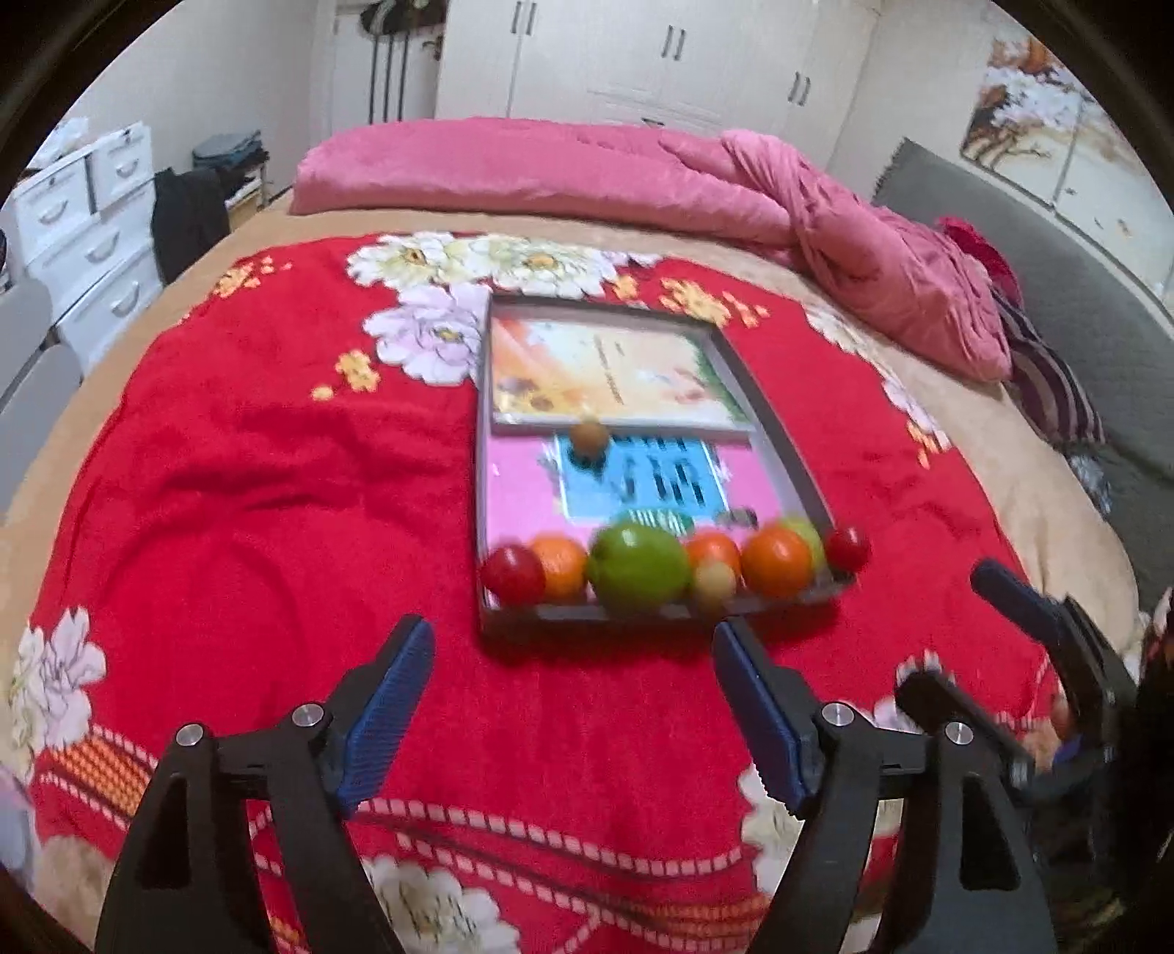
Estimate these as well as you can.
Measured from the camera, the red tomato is 18.9cm away.
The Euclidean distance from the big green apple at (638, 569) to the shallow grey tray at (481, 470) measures 11.5cm.
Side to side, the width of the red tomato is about 2.7cm.
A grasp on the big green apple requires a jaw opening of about 4.5cm.
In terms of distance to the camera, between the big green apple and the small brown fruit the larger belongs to the small brown fruit.
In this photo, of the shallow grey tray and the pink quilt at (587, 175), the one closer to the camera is the shallow grey tray.
